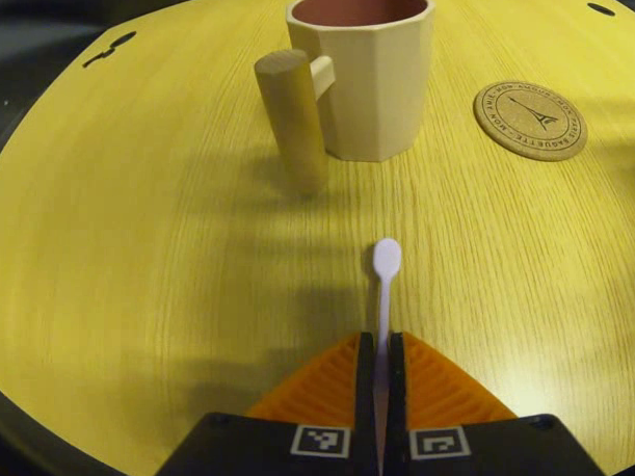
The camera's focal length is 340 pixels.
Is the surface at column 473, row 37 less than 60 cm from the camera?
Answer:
yes
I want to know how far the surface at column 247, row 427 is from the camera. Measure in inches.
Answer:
3.0
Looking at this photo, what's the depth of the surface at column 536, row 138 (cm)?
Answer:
18.4
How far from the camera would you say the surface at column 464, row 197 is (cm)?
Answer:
17.8
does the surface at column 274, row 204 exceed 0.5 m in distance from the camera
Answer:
no
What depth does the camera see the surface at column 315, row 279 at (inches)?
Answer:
6.9
